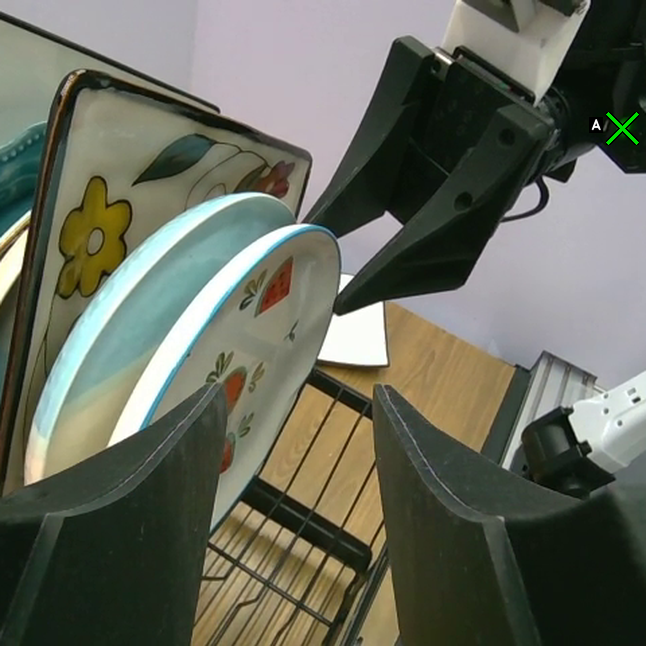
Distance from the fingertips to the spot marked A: 26.8 cm.
